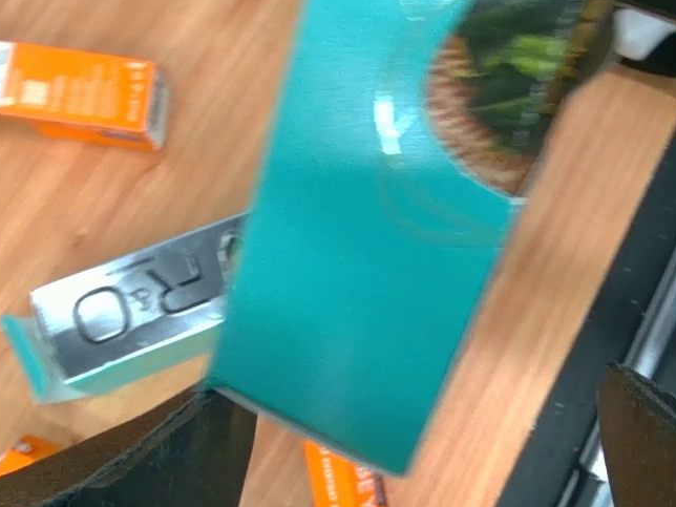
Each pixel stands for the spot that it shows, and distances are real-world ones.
Operator: Estimate the distance that separates point x=579, y=22 and point x=278, y=15. Reply in plain English.
Robot: Just about 33.9 cm.
Operator: As seen in the photo, which lies farther from the camera: point x=579, y=22 or point x=152, y=53? Reply in plain English.
Robot: That would be point x=152, y=53.
Operator: how far apart point x=152, y=53 and point x=656, y=50
Reply in plain English.
Robot: I'd say 28.5 cm.
Operator: How far is point x=505, y=188 from where the picture was taken? Reply in plain English.
Robot: 9.9 cm or so.
Operator: Find how much deeper point x=656, y=50 is than point x=414, y=352 in this image. Reply in plain English.
Robot: It's 26.7 cm deeper.
Operator: Work out how far point x=414, y=352 is from point x=505, y=188. Reply in plain English.
Robot: Around 3.0 cm.
